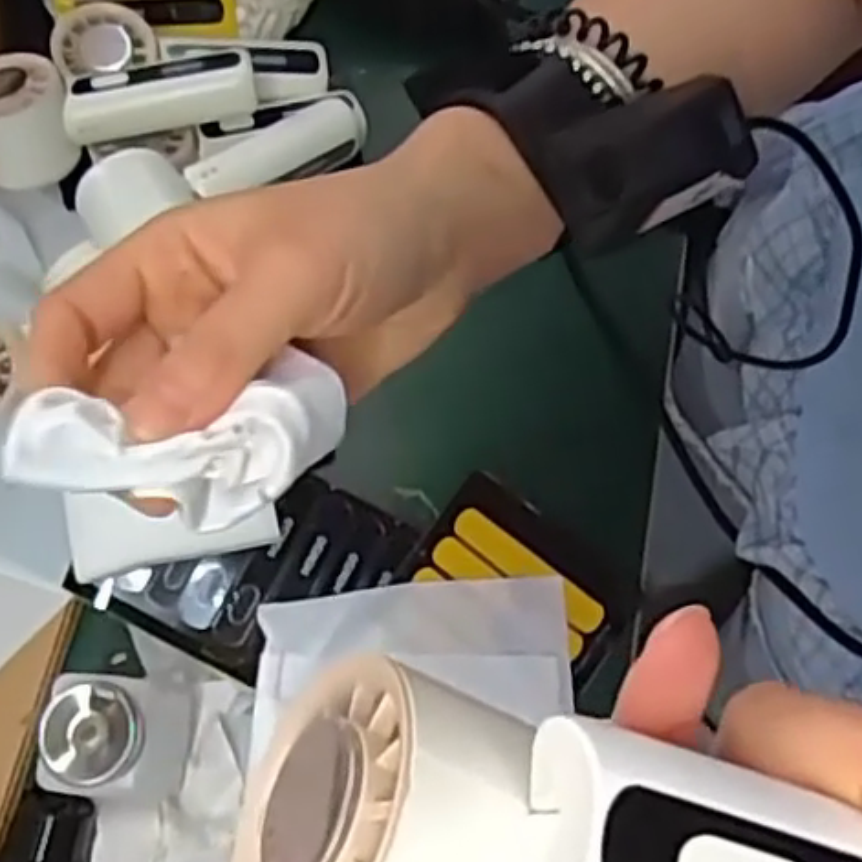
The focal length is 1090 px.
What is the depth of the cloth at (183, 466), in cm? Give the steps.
Edge pixels: (2, 474), (347, 416)
Physical size ≈ 8.2 cm
Size in the image = sqrt((347 - 2)^2 + (474 - 416)^2) = 350 px
Distance from the camera = focal length * physical size / size in the image = 1090 * 8.2 / 350 = 25.5 cm
